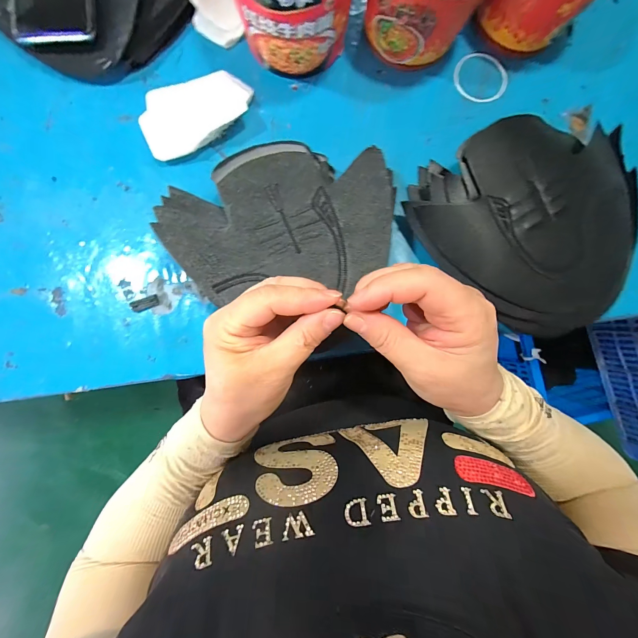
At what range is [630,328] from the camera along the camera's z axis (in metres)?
0.640

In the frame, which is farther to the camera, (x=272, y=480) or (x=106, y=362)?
(x=106, y=362)

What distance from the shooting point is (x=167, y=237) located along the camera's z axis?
0.238 m

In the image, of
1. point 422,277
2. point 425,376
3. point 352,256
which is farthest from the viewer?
point 352,256

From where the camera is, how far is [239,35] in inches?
11.54

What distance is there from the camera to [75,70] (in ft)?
0.931

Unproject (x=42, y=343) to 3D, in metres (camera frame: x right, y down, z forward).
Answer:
(-0.273, 0.024, 0.284)

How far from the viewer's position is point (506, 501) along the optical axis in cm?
16.6

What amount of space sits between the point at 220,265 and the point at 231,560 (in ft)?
0.673

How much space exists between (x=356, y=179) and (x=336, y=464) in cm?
23.5

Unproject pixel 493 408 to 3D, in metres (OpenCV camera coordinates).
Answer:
(0.116, 0.059, 0.190)

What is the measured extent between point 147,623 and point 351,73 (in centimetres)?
46.6

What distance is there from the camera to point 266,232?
25.5 centimetres

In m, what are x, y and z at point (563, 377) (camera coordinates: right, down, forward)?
(0.727, 0.175, 0.855)

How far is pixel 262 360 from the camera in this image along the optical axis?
0.176m

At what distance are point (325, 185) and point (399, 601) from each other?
0.283 meters

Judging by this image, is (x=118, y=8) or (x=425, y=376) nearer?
(x=425, y=376)

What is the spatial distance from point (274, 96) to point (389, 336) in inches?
11.39

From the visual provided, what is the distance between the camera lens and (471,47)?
306 mm

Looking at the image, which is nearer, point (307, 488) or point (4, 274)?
point (307, 488)

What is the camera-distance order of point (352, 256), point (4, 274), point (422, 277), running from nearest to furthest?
point (422, 277) < point (352, 256) < point (4, 274)

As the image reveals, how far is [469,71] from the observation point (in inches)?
12.18

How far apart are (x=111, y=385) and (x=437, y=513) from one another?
0.306m
